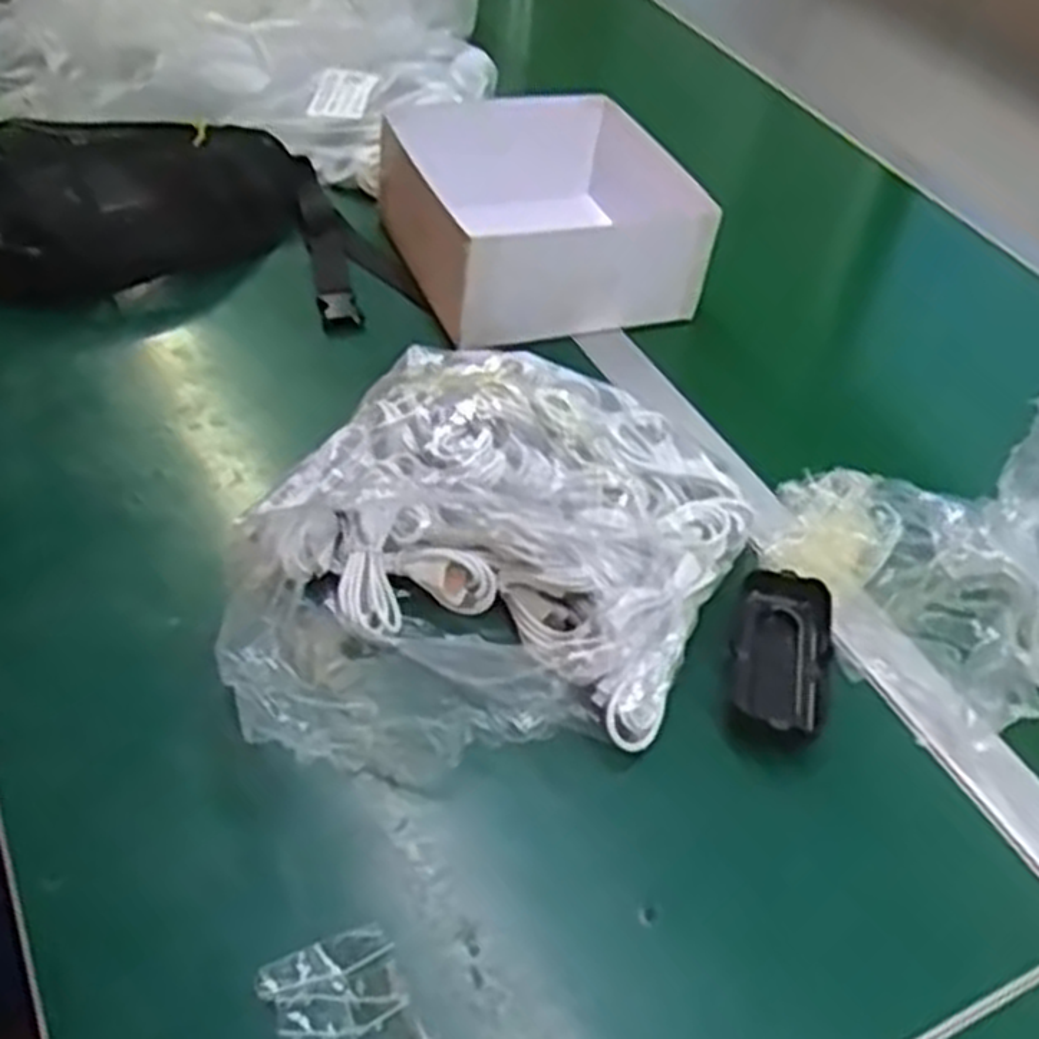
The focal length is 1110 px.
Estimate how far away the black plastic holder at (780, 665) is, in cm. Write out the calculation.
Edge pixels: (793, 572), (768, 733)
Physical span ~ 9.1 cm
Span in pixels = sqrt((793 - 768)**2 + (733 - 572)**2) = 163 px
Depth = focal length * physical span / span in pixels = 1110 * 9.1 / 163 = 62.0 cm
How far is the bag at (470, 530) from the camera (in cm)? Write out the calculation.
Edge pixels: (238, 540), (748, 540)
Physical span ~ 28.6 cm
Span in pixels = 748 - 238 = 510 px
Depth = focal length * physical span / span in pixels = 1110 * 28.6 / 510 = 62.2 cm
